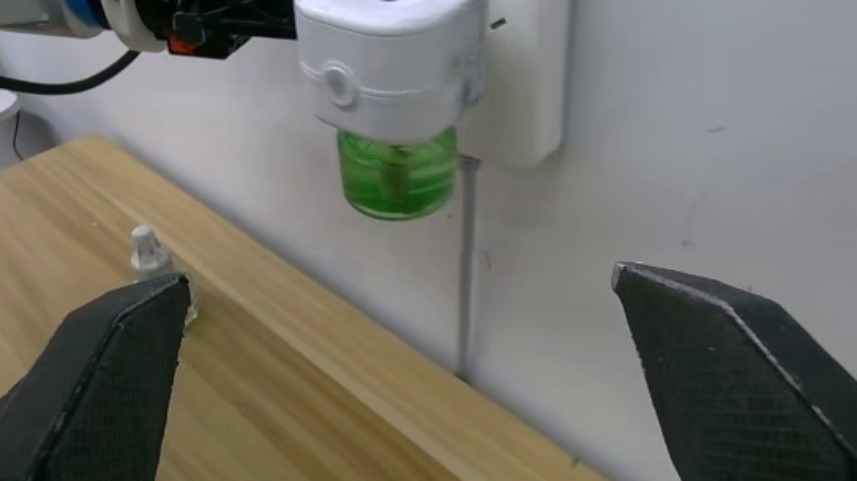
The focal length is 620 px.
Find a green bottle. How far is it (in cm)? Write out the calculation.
Position in the image: (392, 182)
Endpoints: (342, 177), (454, 172)
Size in the image = √((454 - 342)² + (177 - 172)²) = 112 px
True size ≈ 3.8 cm
Depth = focal length · true size / size in the image = 620 · 3.8 / 112 = 21.0 cm
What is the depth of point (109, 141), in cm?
68.2
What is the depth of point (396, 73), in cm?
16.7
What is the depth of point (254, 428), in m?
0.376
